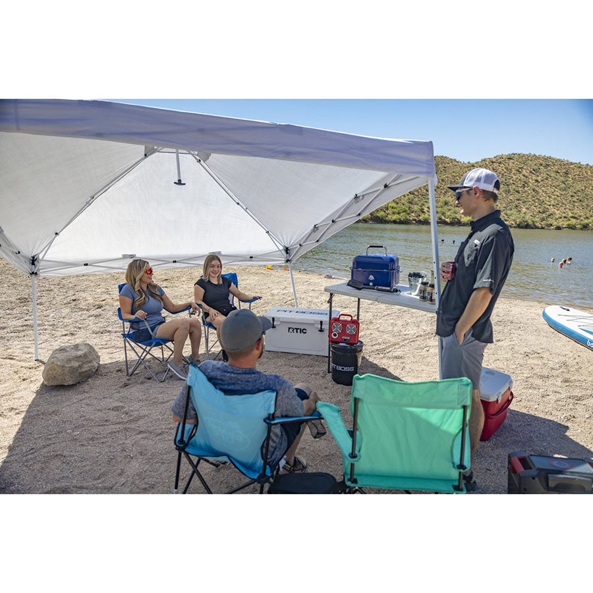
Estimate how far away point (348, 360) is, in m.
3.627
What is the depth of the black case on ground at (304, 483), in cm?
183.2
